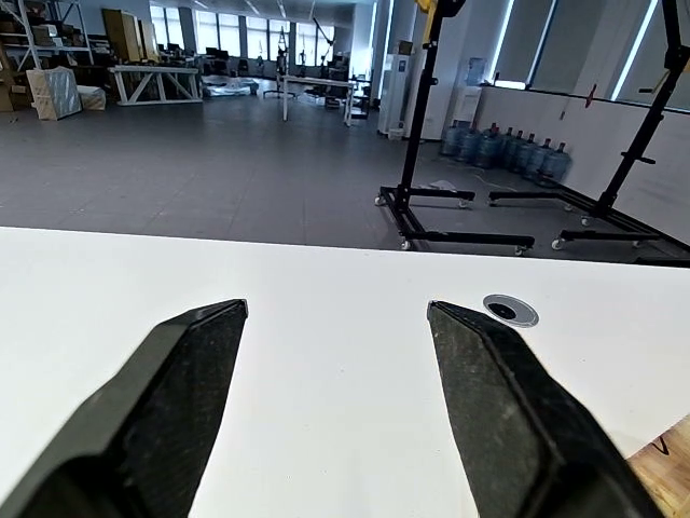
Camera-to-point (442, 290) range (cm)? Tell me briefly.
39.9 centimeters or so.
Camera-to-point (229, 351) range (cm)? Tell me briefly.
8.3 centimeters or so.
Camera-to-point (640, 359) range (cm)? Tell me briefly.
32.6 centimeters or so.
